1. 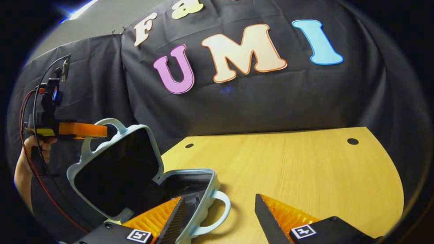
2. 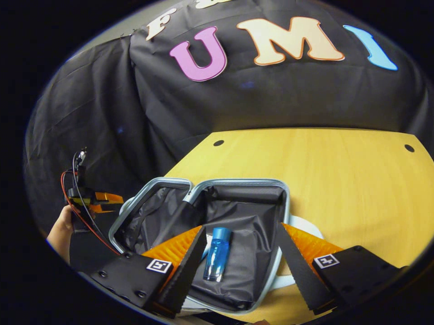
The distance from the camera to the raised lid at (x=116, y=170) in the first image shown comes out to 28cm.
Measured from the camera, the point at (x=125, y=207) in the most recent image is 40cm away.
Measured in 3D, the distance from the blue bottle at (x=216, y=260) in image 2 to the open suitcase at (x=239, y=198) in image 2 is 17cm.
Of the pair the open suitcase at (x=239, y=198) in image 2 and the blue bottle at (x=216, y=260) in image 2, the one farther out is the open suitcase.
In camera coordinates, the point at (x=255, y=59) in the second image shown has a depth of 43cm.
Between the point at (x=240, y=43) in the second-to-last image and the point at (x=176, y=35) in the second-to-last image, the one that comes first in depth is the point at (x=240, y=43) in the second-to-last image.
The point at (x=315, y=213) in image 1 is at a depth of 22cm.
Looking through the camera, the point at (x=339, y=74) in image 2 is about 30cm away.
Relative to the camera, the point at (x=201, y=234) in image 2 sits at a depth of 13cm.
